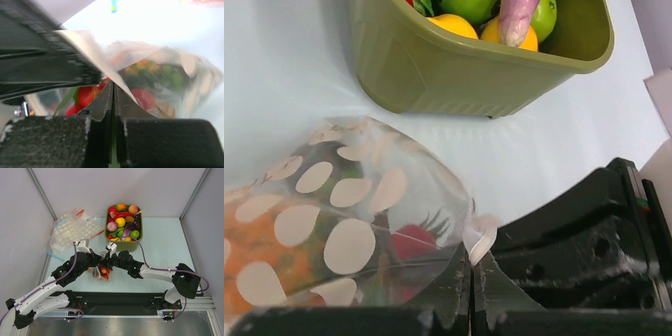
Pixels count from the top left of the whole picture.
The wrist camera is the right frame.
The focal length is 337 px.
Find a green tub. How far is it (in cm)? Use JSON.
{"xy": [457, 77], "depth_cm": 32.5}
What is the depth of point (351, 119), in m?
0.381
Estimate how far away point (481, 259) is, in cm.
12.0
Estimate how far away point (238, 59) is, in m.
0.337
